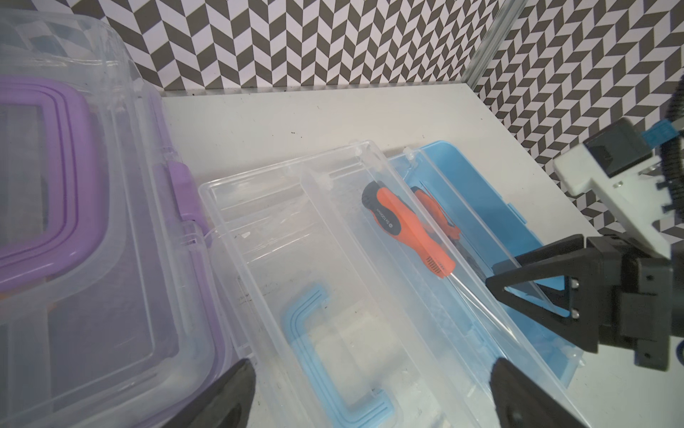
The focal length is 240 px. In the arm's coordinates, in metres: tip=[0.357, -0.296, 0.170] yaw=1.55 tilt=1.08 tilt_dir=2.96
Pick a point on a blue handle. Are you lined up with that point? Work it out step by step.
Blue handle: pixel (305, 352)
Where the gripper would land if lowered vertically: (305, 377)
Offset right in the picture ≈ -0.001 m
Offset up in the picture ≈ 0.019 m
Picture right, in the arm's axes = (cos(yaw), sin(yaw)) = (cos(1.55), sin(1.55)) = (0.021, 1.000)
Picture up, in the arm's axes = (-sin(yaw), cos(yaw)) = (-1.000, 0.021)
Move = offset right · picture right + offset up · picture up = -0.001 · (0.021, 1.000) + 0.019 · (-1.000, 0.021) = (-0.019, -0.001) m
Target = tip + move = (0.357, -0.296) + (-0.019, -0.001) = (0.338, -0.297) m
Length of the move = √((-0.019)² + (-0.001)²) = 0.019 m
Lined up (within 0.02 m)? 0.019 < 0.02, so yes
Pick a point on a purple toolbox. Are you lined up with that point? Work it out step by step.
Purple toolbox: pixel (74, 186)
Where the gripper would land if lowered vertically: (305, 377)
Offset right in the picture ≈ -0.146 m
Offset up in the picture ≈ 0.075 m
Picture right, in the arm's axes = (cos(yaw), sin(yaw)) = (cos(1.55), sin(1.55)) = (0.021, 1.000)
Picture up, in the arm's axes = (-sin(yaw), cos(yaw)) = (-1.000, 0.021)
Move = offset right · picture right + offset up · picture up = -0.146 · (0.021, 1.000) + 0.075 · (-1.000, 0.021) = (-0.078, -0.144) m
Target = tip + move = (0.357, -0.296) + (-0.078, -0.144) = (0.279, -0.440) m
Length of the move = √((-0.078)² + (-0.144)²) = 0.164 m
Lined up (within 0.02 m)? 0.164 ≥ 0.02, so no
